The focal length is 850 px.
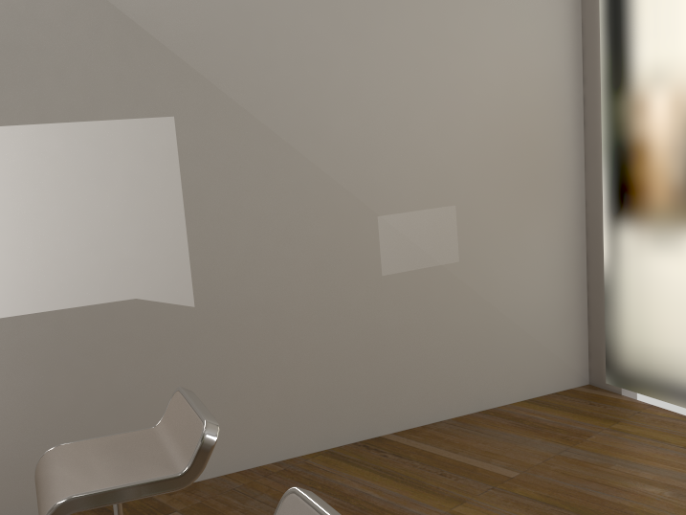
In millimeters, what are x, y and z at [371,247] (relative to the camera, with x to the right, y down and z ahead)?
(142, -49, 4181)

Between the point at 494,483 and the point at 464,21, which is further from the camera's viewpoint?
the point at 464,21

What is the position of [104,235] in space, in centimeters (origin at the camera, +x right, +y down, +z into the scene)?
(-100, -9, 358)

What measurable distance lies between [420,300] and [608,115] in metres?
1.42

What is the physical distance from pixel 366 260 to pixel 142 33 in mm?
1487

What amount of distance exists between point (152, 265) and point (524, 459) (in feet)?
6.23

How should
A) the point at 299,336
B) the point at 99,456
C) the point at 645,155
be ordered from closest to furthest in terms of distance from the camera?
the point at 99,456, the point at 299,336, the point at 645,155

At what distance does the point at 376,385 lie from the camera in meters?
4.27

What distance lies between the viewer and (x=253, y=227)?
153 inches

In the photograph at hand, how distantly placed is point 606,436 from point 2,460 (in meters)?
2.75

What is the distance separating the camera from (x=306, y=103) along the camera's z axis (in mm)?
3944

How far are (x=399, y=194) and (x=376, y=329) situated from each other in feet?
2.24

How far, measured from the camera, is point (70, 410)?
11.8ft

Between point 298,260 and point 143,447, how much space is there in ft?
6.05

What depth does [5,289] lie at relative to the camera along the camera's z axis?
3.42 m

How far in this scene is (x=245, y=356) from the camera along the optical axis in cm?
393

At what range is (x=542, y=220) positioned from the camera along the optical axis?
465 centimetres

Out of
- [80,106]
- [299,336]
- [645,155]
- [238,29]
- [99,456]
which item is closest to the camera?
[99,456]

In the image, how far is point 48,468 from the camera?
2.19 m

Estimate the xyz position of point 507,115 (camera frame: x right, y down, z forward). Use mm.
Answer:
(868, -749, 4477)

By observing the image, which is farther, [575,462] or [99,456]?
[575,462]

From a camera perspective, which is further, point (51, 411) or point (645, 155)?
point (645, 155)

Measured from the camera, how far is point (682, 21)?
159 inches
